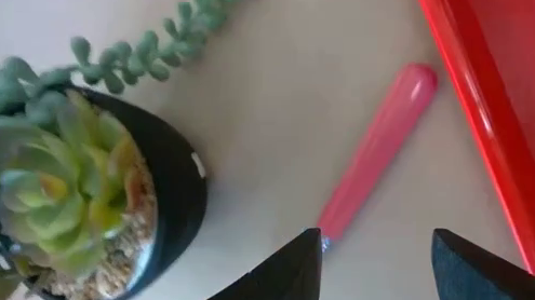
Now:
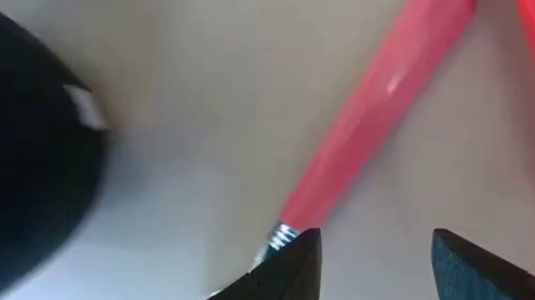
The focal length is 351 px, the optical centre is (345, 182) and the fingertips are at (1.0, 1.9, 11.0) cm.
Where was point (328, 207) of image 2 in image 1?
[344, 225]
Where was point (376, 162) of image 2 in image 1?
[377, 194]
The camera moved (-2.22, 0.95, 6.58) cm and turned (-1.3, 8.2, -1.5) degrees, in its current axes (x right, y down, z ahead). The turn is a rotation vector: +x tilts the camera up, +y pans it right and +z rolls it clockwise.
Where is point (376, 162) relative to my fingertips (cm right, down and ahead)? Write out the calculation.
Same point in image 1: (377, 194)
Lens distortion: small
With the camera's turn undone = (377, 194) rotated by (1.3, -8.2, 1.5) degrees = (326, 186)
Disparity in x = 326 − 376 = -50 px
Pixels from centre = 326 − 345 = -19 px
Depth = (focal length × move right − pixels from centre × move ahead) ÷ disparity = (351 × (-2.22) − (-19) × 6.58) ÷ (-50) = (-779.22 − (-125.02)) ÷ (-50) = -654.2 ÷ (-50) = 13.1 cm
Right of the camera = (x − centre x) × depth ÷ focal length = (376 − 345) × 13.1 ÷ 351 = 1.2 cm
Down from the camera = (y − centre y) × depth ÷ focal length = (162 − 182) × 13.1 ÷ 351 = -0.7 cm
Offset = (right, down, depth) − fingertips = (1.2, -0.7, 13.1) − (1.0, 1.9, 11.0) = (0.2, -2.6, 2.1) cm
Between the fingers? no
